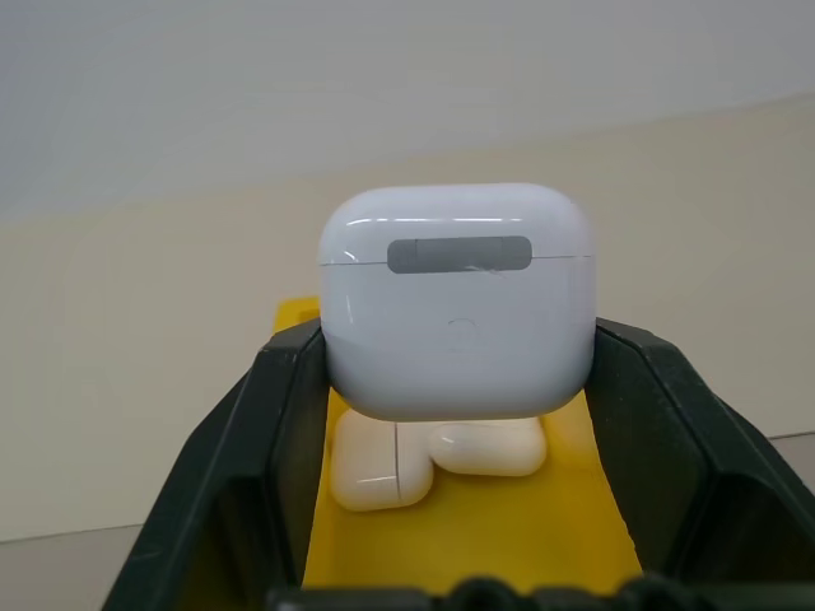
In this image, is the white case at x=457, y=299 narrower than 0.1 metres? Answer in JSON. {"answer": true}
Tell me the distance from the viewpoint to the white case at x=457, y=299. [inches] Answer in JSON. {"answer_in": 3.3}
